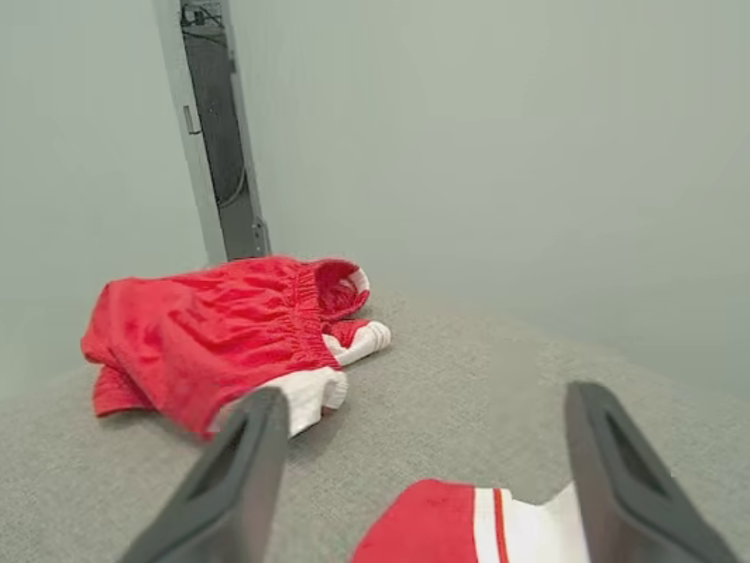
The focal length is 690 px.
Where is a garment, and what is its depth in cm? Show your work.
Location: (240, 326)
Endpoints: (83, 351), (389, 342)
Apparent size = sqrt((389 - 83)^2 + (351 - 342)^2) = 306 px
True size: about 19.4 cm
Depth = focal length * true size / apparent size = 690 * 19.4 / 306 = 43.7 cm
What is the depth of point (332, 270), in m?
0.527
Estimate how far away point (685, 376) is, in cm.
74.4
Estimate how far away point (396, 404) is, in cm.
41.3
